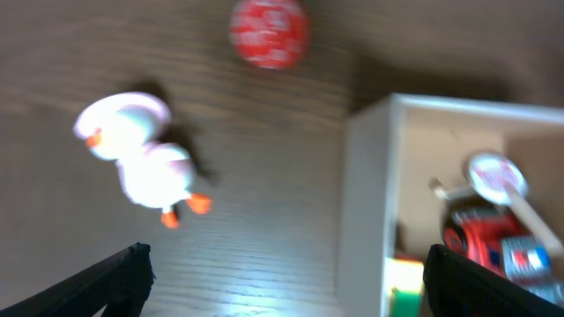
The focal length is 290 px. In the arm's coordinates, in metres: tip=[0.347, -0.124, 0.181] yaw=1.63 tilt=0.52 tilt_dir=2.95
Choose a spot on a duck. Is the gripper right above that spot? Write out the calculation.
Duck: at (122, 122)
Going straight down, the gripper lands at: (256, 202)
Gap right in the image ≈ -0.108 m
Gap up in the image ≈ 0.067 m
Image right, in the arm's axes = (cos(yaw), sin(yaw)) = (cos(1.63), sin(1.63)) = (-0.059, 0.998)
Image up, in the arm's axes = (-sin(yaw), cos(yaw)) = (-0.998, -0.059)
Move = gap right × image right + gap up × image up = -0.108 × (-0.059, 0.998) + 0.067 × (-0.998, -0.059) = (-0.060, -0.112) m
Target = tip + move = (0.347, -0.124) + (-0.060, -0.112) = (0.287, -0.236) m
Length of the move = √((-0.060)² + (-0.112)²) = 0.127 m
Lined up (within 0.02 m)? 0.127 ≥ 0.02, so no
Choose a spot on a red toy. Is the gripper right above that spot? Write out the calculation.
Red toy: at (269, 23)
Going straight down, the gripper lands at: (256, 202)
Gap right in the image ≈ 0.005 m
Gap up in the image ≈ 0.147 m
Image right, in the arm's axes = (cos(yaw), sin(yaw)) = (cos(1.63), sin(1.63)) = (-0.059, 0.998)
Image up, in the arm's axes = (-sin(yaw), cos(yaw)) = (-0.998, -0.059)
Move = gap right × image right + gap up × image up = 0.005 × (-0.059, 0.998) + 0.147 × (-0.998, -0.059) = (-0.147, -0.004) m
Target = tip + move = (0.347, -0.124) + (-0.147, -0.004) = (0.200, -0.128) m
Length of the move = √((-0.147)² + (-0.004)²) = 0.147 m
Lined up (within 0.02 m)? 0.147 ≥ 0.02, so no
